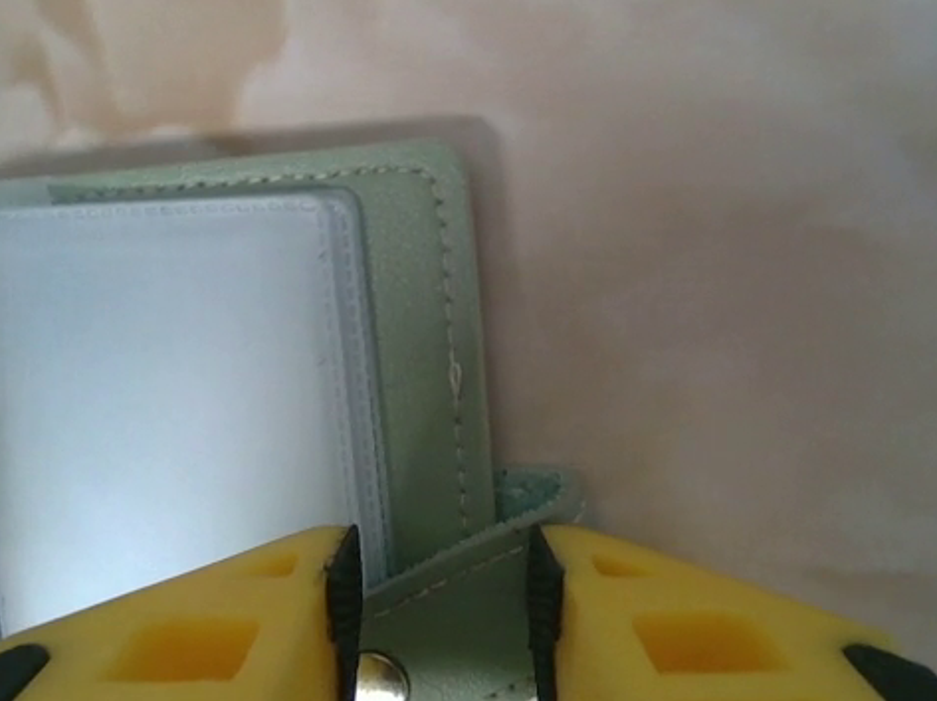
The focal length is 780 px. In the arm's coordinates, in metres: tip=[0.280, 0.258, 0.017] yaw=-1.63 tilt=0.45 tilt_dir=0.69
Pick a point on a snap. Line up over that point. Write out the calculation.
Snap: at (383, 682)
Where the gripper would land: (453, 554)
Gap right in the image ~ -0.008 m
Gap up in the image ~ -0.017 m
Image right, in the arm's axes = (cos(yaw), sin(yaw)) = (cos(-1.63), sin(-1.63)) = (-0.059, -0.998)
Image up, in the arm's axes = (-sin(yaw), cos(yaw)) = (0.998, -0.059)
Move = gap right * image right + gap up * image up = -0.008 * (-0.059, -0.998) + (-0.017) * (0.998, -0.059) = (-0.016, 0.009) m
Goal = tip + move = (0.280, 0.258) + (-0.016, 0.009) = (0.264, 0.267) m
Distance to move = sqrt((-0.016)**2 + 0.009**2) = 0.018 m
Lined up before moving (within 0.02 m)? 0.018 < 0.02, so yes
